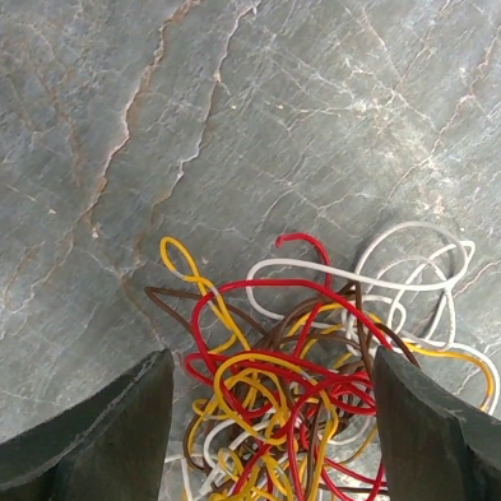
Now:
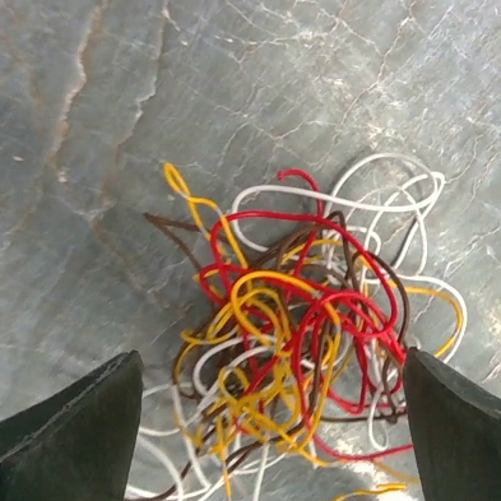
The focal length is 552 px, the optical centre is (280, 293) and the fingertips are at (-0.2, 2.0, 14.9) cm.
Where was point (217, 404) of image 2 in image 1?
[225, 477]
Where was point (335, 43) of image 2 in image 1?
[390, 117]
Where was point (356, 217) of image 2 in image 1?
[380, 288]
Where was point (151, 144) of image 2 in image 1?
[189, 206]
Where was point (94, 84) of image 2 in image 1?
[138, 142]
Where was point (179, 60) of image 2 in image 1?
[226, 123]
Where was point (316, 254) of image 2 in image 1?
[338, 322]
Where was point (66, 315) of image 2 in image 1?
[86, 370]
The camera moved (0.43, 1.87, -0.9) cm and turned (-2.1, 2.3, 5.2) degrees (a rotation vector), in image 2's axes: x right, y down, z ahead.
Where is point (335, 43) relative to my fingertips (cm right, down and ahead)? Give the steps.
Same point in image 1: (390, 117)
Lens distortion: small
Corrected for the turn = (390, 117) rotated by (2.1, -2.3, -5.2) degrees = (351, 87)
Disparity in y = 87 − 43 = 44 px
Pixels from centre = 87 − 293 = -206 px
Depth = (focal length × move down − pixels from centre × move ahead) / disparity = (552 × 1.87 − (-206) × (-0.9)) / 44 = (1032.24 − 185.4) / 44 = 846.84 / 44 = 19.2 cm
Right of the camera = (x − centre x) × depth / focal length = (335 − 280) × 19.2 / 552 = 1.9 cm
Down from the camera = (y − centre y) × depth / focal length = (43 − 293) × 19.2 / 552 = -8.7 cm
Offset = (right, down, depth) − fingertips = (1.9, -8.7, 19.2) − (-0.2, 2.0, 14.9) = (2.1, -10.7, 4.3) cm
Would the fingertips close on that exact spot? no
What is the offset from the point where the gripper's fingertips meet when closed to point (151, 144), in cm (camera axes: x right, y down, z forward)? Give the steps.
Same point in image 1: (189, 206)
Lens distortion: small
Corrected for the turn = (189, 206) rotated by (2.1, -2.3, -5.2) degrees = (157, 194)
Disparity in y = 194 − 144 = 50 px
Pixels from centre = 194 − 293 = -99 px
Depth = (focal length × move down − pixels from centre × move ahead) / disparity = (552 × 1.87 − (-99) × (-0.9)) / 50 = (1032.24 − 89.1) / 50 = 943.14 / 50 = 18.9 cm
Right of the camera = (x − centre x) × depth / focal length = (151 − 280) × 18.9 / 552 = -4.4 cm
Down from the camera = (y − centre y) × depth / focal length = (144 − 293) × 18.9 / 552 = -5.1 cm
Offset = (right, down, depth) − fingertips = (-4.4, -5.1, 18.9) − (-0.2, 2.0, 14.9) = (-4.2, -7.1, 4.0) cm
Would the fingertips close on that exact spot? no
